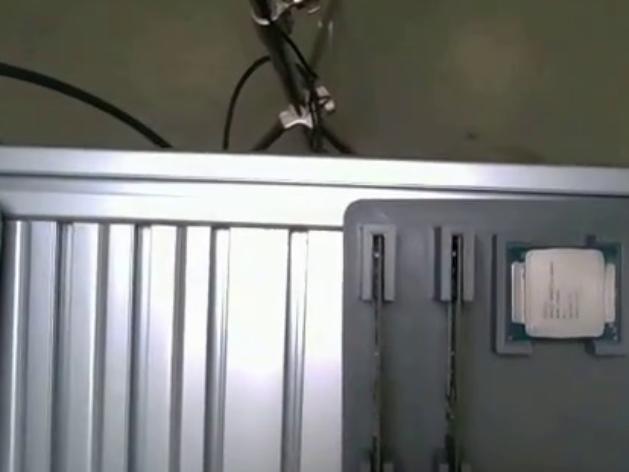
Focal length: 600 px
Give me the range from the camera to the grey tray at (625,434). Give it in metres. About 0.279 metres.
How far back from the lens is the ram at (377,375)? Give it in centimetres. That's 28.3 centimetres.
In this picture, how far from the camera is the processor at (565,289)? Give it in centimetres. Close to 27.4 centimetres.
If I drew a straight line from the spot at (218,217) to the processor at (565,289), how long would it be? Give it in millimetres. About 174 millimetres.
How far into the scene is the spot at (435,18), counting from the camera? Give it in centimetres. Approximately 118.8 centimetres.
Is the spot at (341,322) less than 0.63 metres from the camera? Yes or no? Yes
